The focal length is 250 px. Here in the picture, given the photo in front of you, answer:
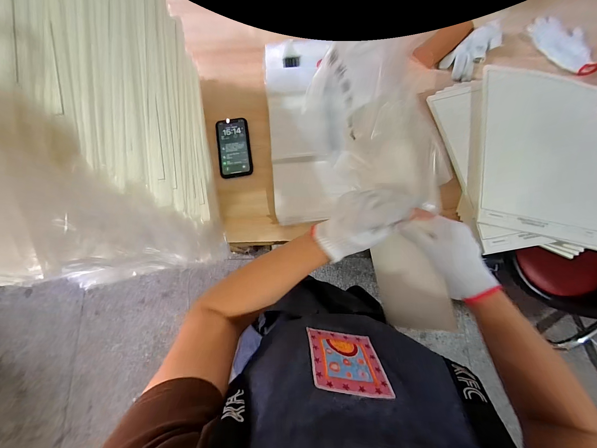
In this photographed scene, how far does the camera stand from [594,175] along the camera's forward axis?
18.66 inches

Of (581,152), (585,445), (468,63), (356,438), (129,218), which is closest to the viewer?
(356,438)

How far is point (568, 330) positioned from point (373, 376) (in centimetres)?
166.3

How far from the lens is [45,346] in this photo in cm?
130.5

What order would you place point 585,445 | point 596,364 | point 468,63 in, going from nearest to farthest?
1. point 585,445
2. point 468,63
3. point 596,364

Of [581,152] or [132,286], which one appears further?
[132,286]

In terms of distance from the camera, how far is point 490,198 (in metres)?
0.693

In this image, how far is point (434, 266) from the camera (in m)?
0.381

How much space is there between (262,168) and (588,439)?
64.8 cm

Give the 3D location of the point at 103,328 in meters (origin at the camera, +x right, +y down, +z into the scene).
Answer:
(-1.013, 0.542, 1.316)

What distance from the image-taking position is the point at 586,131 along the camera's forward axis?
0.503 meters

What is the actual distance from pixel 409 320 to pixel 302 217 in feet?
0.929

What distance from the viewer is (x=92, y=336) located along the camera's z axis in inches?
51.54

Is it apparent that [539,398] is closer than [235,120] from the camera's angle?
Yes

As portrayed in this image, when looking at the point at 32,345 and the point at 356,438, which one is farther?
the point at 32,345

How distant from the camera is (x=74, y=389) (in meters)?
1.268

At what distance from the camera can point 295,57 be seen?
0.643m

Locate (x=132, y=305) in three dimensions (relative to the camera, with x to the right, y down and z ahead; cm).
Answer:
(-87.2, 42.8, 132.9)

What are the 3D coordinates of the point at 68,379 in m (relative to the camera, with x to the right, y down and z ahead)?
(-1.160, 0.786, 1.279)

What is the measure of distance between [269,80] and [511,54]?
2.042 feet

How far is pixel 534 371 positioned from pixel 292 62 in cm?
74.4

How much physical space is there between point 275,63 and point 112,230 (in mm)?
601

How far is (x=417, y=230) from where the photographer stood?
1.255ft
